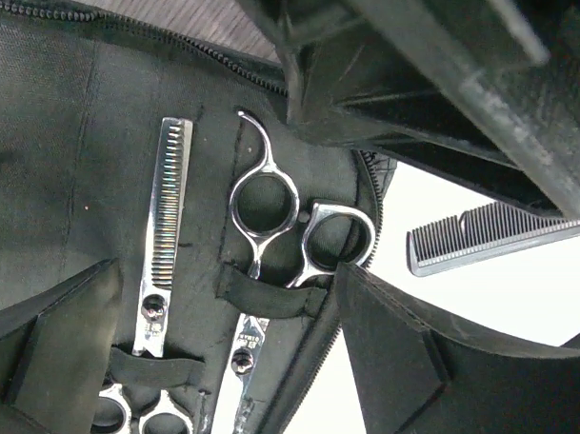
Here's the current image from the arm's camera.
Operator: How big is the gap between the gripper tips and the scissors seen at <233, 404>?
Robot: Estimated at 7.1 cm.
